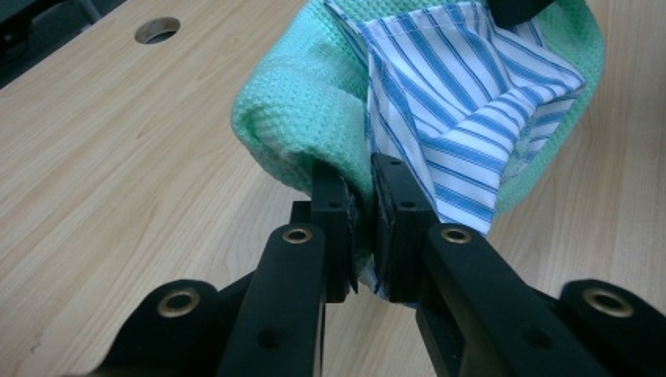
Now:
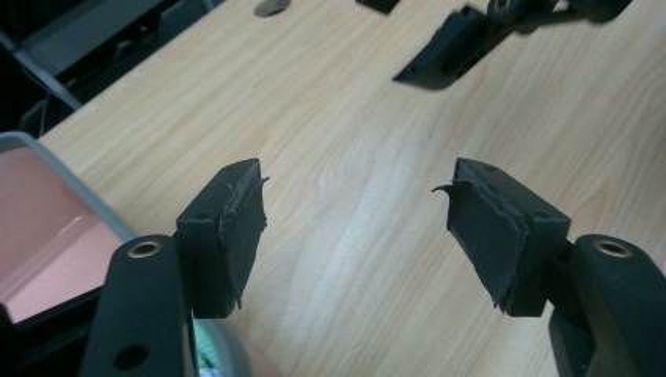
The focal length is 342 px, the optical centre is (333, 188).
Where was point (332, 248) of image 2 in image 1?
hidden
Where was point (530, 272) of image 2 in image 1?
on the gripper
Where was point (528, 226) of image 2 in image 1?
on the gripper
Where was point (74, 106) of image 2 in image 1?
out of view
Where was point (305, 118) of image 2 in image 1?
[206, 176]
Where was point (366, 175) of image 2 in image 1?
hidden
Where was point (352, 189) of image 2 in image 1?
hidden
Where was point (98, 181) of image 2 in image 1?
out of view
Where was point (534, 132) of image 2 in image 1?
hidden
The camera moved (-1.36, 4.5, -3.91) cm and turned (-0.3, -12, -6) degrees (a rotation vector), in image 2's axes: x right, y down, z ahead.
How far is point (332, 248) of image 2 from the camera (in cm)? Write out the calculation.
Same point in image 1: hidden, so can't triangulate
Depth ≈ 22.8 cm
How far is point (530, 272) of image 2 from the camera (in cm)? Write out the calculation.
Same point in image 1: it moves with the camera, so can't triangulate
Depth ≈ 7.5 cm
